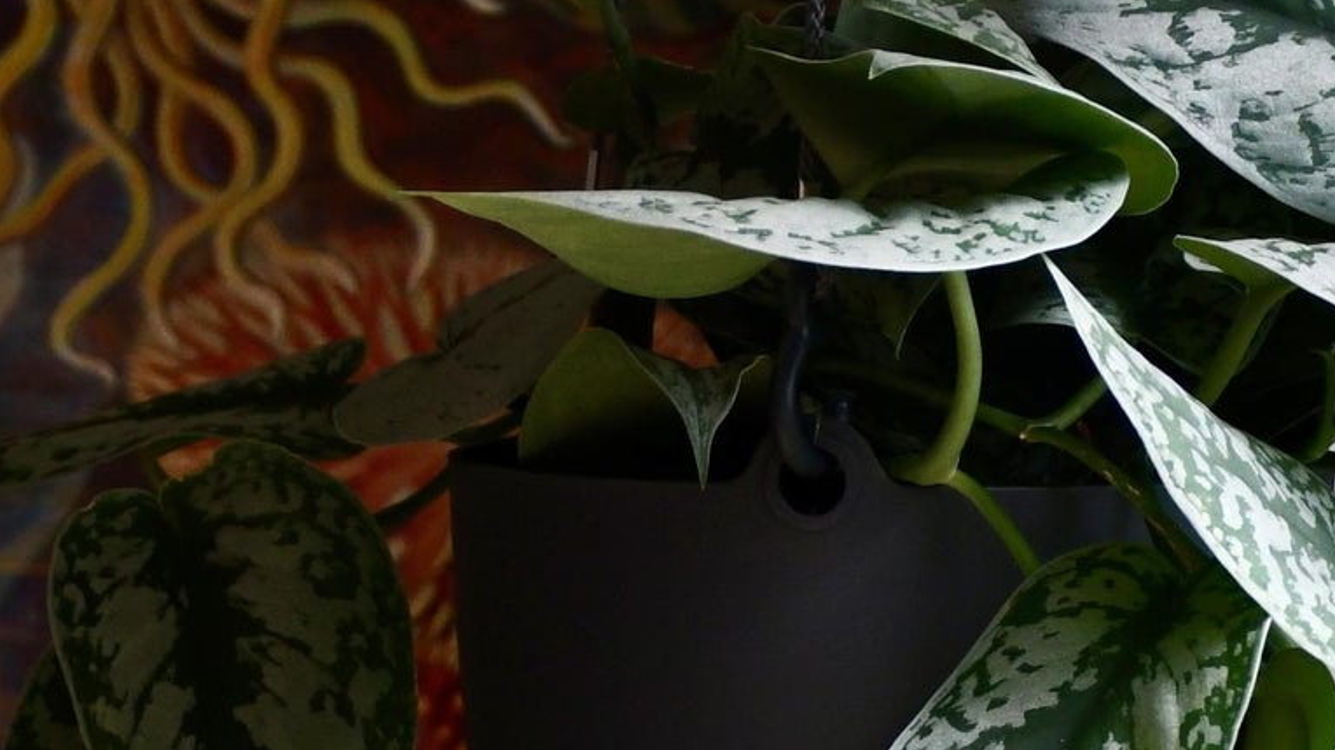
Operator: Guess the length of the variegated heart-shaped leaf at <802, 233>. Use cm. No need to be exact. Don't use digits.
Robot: Eleven centimetres.
